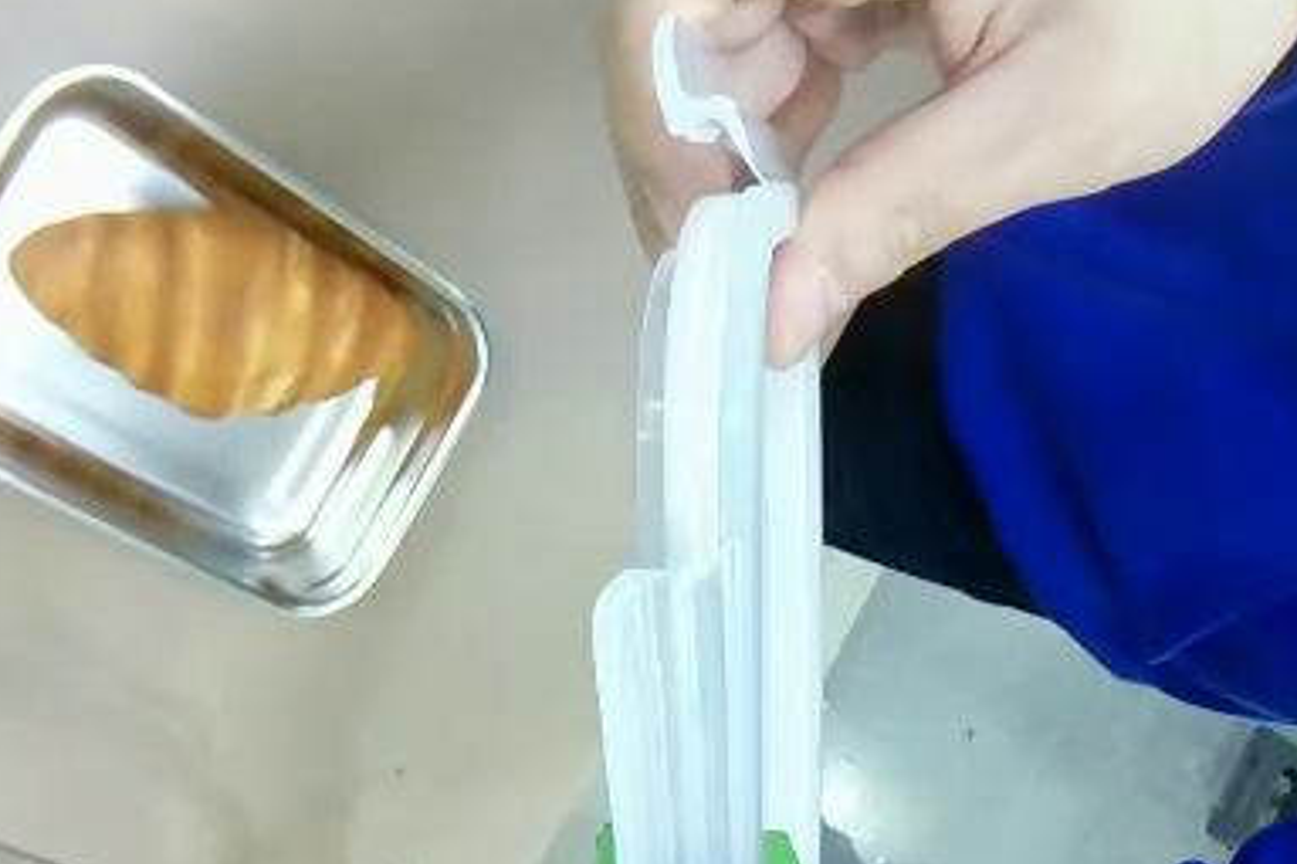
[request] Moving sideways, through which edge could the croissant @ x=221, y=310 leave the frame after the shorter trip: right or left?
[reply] left
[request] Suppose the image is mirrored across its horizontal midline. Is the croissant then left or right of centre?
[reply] left
